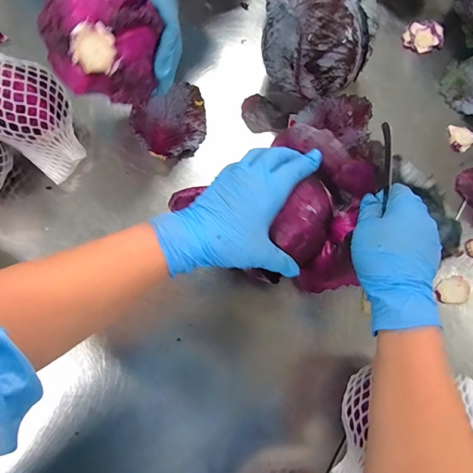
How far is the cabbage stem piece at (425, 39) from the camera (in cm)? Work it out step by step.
Endpoints: (401, 37), (444, 37)
True span: about 6.8 cm
Span in the image = 444 - 401 = 43 px
Focal length: about 350 px
Distance from the camera = focal length * true span / span in the image = 350 * 6.8 / 43 = 55.3 cm
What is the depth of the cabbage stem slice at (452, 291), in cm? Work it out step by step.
Endpoints: (434, 290), (470, 290)
True span: about 4.8 cm
Span in the image = 470 - 434 = 36 px
Distance from the camera = focal length * true span / span in the image = 350 * 4.8 / 36 = 46.7 cm
